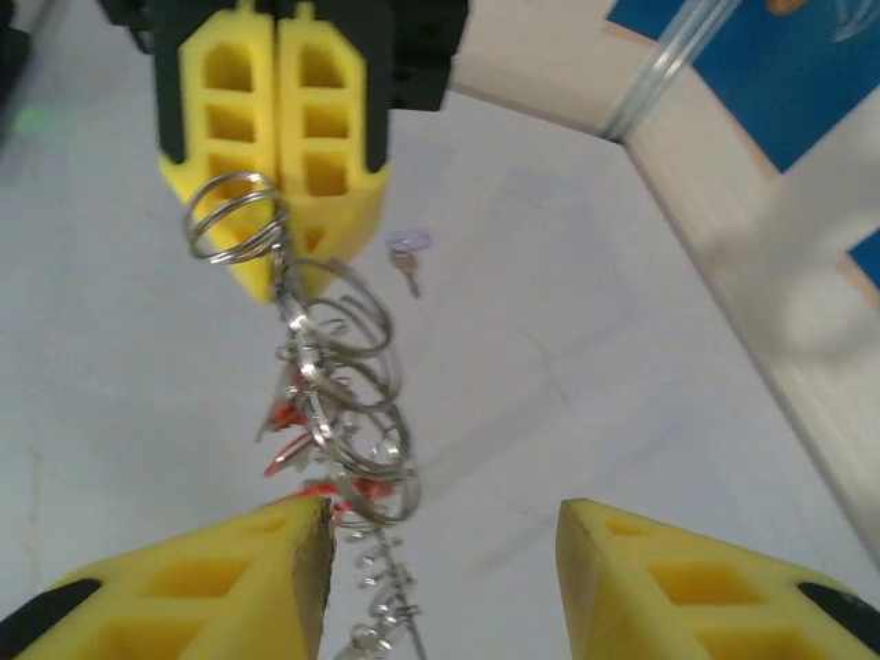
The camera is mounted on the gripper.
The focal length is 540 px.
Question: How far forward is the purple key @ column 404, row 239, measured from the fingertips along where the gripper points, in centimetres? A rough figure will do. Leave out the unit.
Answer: 40

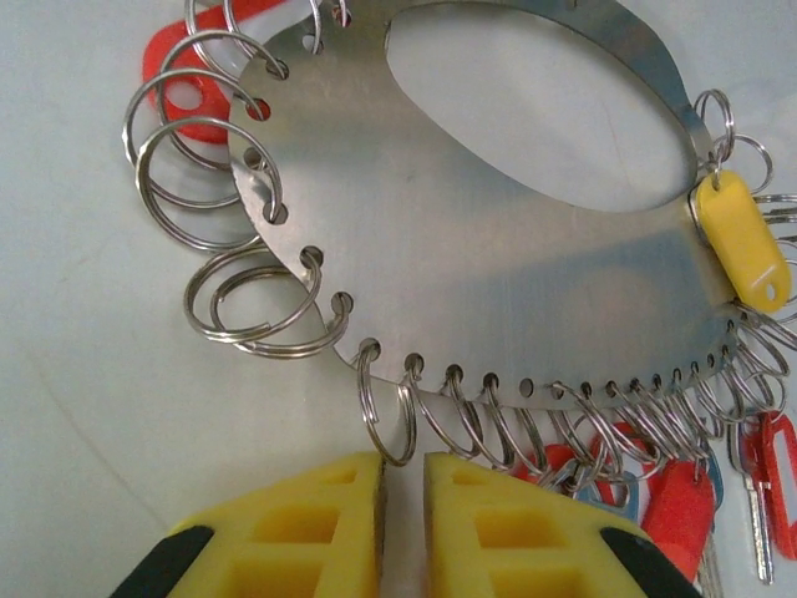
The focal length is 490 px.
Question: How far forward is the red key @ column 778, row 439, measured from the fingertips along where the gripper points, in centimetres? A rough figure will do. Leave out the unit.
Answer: 6

